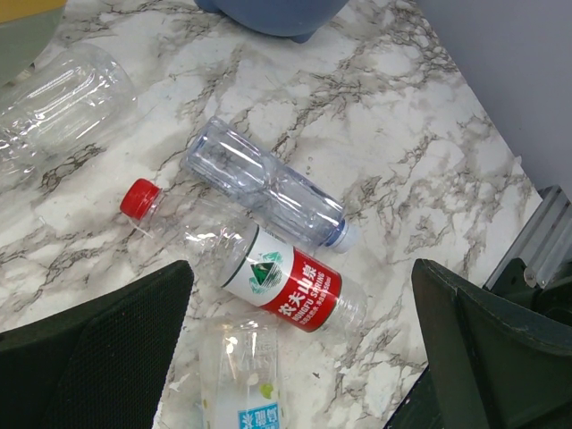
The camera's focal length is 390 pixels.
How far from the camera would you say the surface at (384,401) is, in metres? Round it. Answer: About 0.40 m
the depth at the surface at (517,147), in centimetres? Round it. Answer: About 67 cm
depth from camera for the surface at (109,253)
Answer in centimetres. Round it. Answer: About 33 cm
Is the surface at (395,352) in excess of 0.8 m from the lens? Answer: No
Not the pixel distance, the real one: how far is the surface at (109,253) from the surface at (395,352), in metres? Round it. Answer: About 0.31 m
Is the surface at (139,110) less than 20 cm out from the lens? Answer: No
